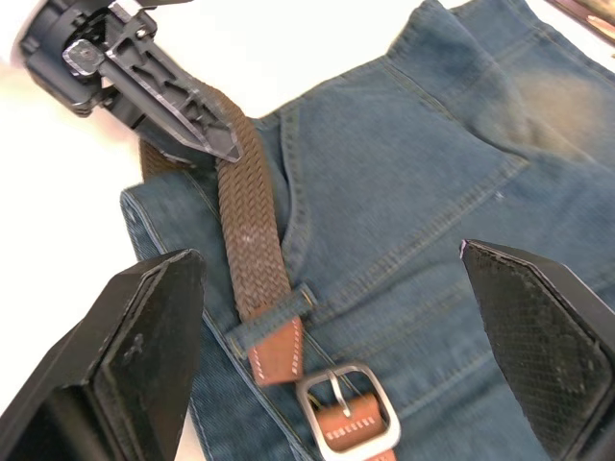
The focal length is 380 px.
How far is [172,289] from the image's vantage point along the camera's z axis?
78 millimetres

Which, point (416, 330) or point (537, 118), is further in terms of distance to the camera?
point (537, 118)

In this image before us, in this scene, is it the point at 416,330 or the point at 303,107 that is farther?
the point at 303,107

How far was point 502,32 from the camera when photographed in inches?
14.08

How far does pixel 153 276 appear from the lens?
0.073 m

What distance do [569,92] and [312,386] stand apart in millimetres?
347

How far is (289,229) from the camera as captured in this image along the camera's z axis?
0.732 ft

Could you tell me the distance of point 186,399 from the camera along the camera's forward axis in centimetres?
7.8

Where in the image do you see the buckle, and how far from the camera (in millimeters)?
(341, 399), 165 millimeters

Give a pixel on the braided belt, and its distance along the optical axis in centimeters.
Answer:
(248, 240), 19.4 centimeters

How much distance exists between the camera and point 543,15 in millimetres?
391

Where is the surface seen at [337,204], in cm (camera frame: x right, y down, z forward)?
(2.0, -1.4, 24.1)

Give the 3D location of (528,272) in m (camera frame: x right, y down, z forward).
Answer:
(0.043, 0.009, 0.073)

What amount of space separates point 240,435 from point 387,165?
0.189 m

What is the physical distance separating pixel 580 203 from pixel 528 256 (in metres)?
0.245

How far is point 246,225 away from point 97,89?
9.5 centimetres

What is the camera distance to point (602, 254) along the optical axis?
0.258m

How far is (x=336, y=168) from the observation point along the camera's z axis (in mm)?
252

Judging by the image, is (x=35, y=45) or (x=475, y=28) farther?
(x=475, y=28)
